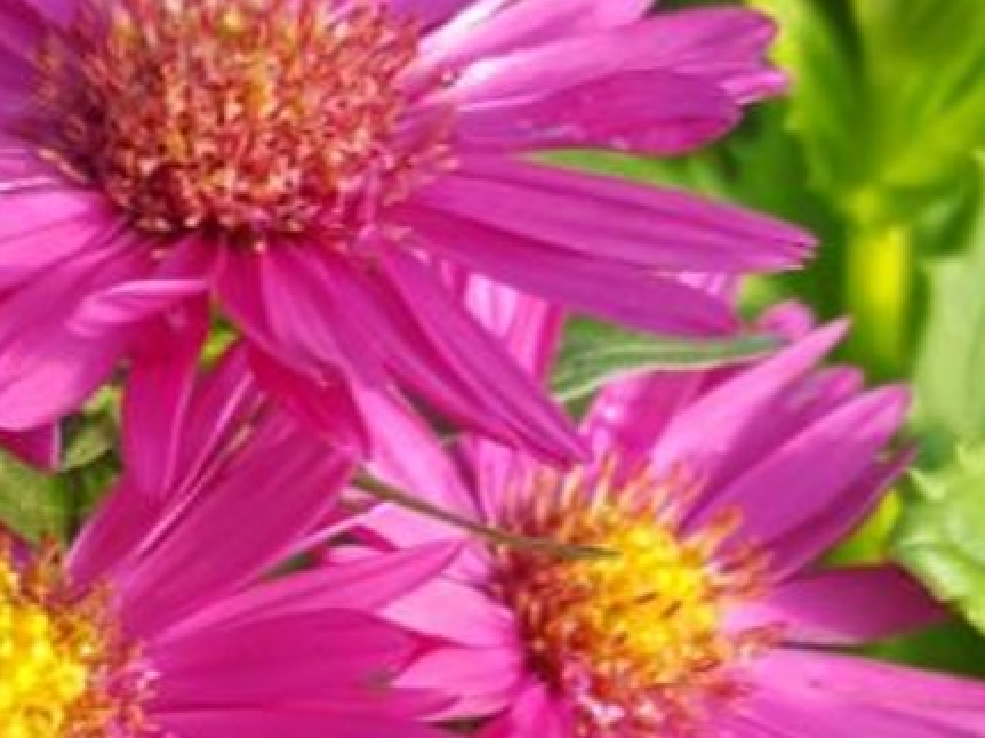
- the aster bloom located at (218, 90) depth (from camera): 0.141 metres
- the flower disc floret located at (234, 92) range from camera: 0.141 metres
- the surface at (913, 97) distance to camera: 0.171 metres
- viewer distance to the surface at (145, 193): 0.139 metres
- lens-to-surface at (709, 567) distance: 0.149 metres
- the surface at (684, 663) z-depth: 0.145 metres
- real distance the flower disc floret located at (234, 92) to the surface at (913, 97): 0.042 metres
